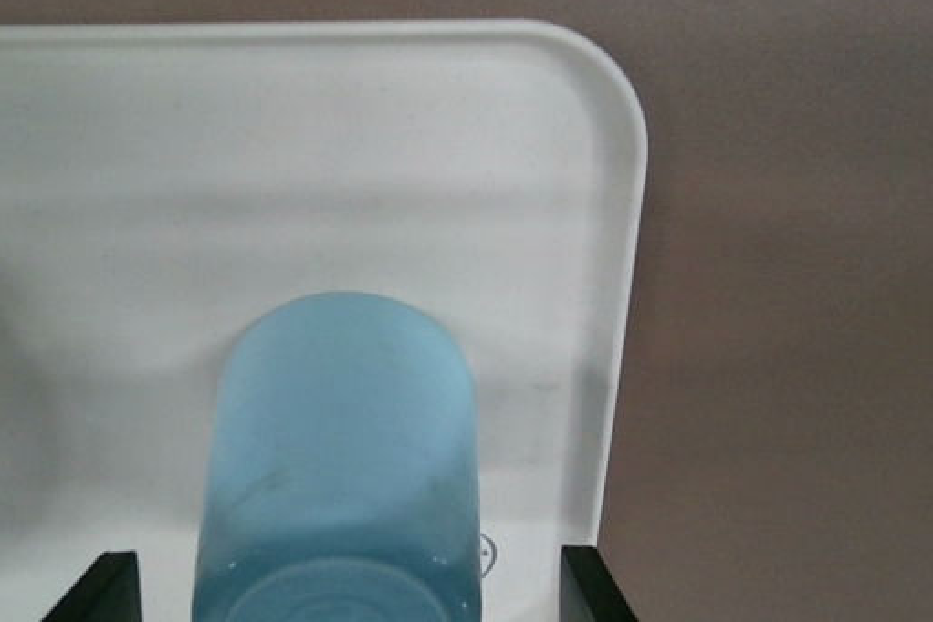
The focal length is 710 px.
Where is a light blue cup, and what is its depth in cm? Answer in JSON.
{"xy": [333, 495], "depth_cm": 12.9}
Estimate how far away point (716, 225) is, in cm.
19.5
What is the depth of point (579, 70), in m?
0.17
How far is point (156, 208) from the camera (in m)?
0.18
